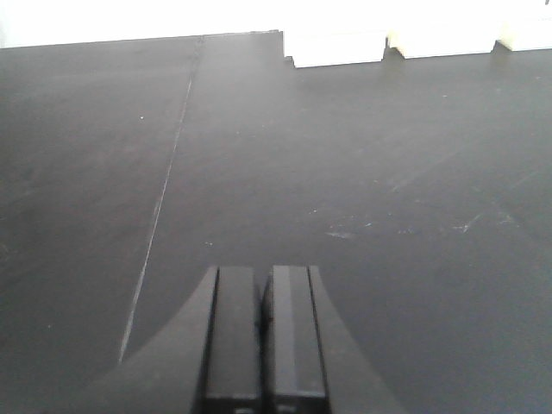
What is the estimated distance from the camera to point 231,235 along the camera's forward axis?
33.8 cm

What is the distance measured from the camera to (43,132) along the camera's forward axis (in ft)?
1.646

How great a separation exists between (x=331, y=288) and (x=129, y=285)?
0.141m

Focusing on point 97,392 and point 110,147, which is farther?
point 110,147

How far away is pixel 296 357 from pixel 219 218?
11.03 inches

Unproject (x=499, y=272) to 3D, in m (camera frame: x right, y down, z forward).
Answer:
(0.158, 0.057, 0.290)

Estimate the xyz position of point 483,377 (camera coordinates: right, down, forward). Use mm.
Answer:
(118, 103, 233)

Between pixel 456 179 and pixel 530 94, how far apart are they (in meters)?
0.215

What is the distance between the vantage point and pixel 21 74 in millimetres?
662

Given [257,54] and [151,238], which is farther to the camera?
[257,54]

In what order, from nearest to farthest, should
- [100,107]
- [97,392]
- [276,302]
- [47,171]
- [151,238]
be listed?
1. [97,392]
2. [276,302]
3. [151,238]
4. [47,171]
5. [100,107]

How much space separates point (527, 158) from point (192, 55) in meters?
0.500

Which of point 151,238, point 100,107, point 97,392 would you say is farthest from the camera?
point 100,107

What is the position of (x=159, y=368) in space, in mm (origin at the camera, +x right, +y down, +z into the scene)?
(-18, 30, 71)

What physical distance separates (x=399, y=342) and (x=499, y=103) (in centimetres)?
35.2

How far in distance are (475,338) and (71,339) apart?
24.4 centimetres

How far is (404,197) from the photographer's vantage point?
359 mm

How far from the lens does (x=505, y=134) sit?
1.419 feet

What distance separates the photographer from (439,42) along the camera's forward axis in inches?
23.54

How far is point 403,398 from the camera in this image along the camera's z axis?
0.228 m

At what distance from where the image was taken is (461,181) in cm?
37.2

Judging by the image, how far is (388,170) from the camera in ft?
1.285

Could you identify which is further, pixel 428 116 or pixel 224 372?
pixel 428 116
